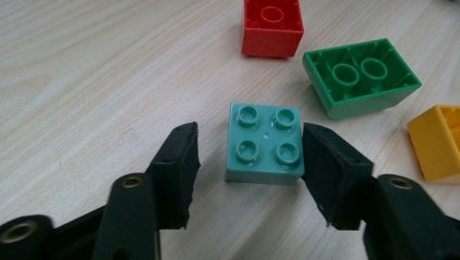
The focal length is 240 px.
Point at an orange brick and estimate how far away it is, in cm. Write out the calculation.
Pixel: (437, 142)
Opposite edges: (433, 106), (433, 182)
Size in pixels = 182 − 106 = 76 px
Actual size ≈ 3.5 cm
Distance from the camera = focal length × actual size ÷ size in pixels = 240 × 3.5 ÷ 76 = 11.1 cm
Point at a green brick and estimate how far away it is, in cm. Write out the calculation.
Pixel: (360, 78)
Opposite edges: (313, 87), (411, 69)
Size in pixels = √((411 − 313)² + (87 − 69)²) = 100 px
Actual size ≈ 4.8 cm
Distance from the camera = focal length × actual size ÷ size in pixels = 240 × 4.8 ÷ 100 = 11.5 cm
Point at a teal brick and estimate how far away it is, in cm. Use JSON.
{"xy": [265, 145], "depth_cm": 9.2}
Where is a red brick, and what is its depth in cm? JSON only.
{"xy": [272, 27], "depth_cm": 13.2}
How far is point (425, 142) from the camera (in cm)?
11.1
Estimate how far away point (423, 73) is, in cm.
14.7
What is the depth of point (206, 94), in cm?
13.2
